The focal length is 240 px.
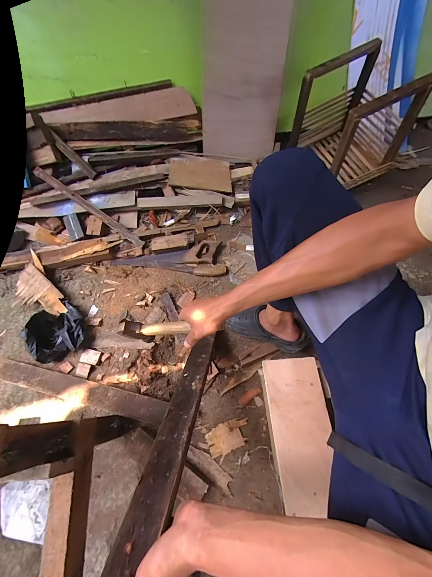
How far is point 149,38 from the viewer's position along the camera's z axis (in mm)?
883

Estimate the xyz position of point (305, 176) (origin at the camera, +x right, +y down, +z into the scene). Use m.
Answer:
(0.127, -0.159, 0.337)

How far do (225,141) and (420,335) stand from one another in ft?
3.774

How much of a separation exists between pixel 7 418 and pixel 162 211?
84.0 cm

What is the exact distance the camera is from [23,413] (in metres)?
0.692

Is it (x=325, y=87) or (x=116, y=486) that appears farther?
(x=325, y=87)

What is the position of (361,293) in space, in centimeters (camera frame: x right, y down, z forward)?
(22.4, 0.8, 36.6)

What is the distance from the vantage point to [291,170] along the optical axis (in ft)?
1.095

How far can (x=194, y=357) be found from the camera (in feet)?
2.051

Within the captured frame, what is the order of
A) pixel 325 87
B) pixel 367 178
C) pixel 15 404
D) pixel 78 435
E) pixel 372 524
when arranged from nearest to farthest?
pixel 372 524 < pixel 78 435 < pixel 15 404 < pixel 325 87 < pixel 367 178

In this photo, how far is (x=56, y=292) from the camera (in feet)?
2.651

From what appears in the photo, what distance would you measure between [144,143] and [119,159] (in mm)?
122

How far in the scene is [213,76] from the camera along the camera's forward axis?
0.876 metres

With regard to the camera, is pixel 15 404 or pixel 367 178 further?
pixel 367 178

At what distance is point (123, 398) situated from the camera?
672mm

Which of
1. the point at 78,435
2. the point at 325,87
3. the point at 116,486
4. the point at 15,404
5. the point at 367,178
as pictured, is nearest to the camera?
the point at 78,435

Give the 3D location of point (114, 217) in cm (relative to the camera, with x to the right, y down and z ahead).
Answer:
(-41.2, -28.7, 96.4)

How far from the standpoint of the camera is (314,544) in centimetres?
25.1

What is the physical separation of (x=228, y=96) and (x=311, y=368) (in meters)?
1.048

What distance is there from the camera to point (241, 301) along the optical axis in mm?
373

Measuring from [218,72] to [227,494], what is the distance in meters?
1.348

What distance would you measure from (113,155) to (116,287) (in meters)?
0.555

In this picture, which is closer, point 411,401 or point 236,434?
point 411,401
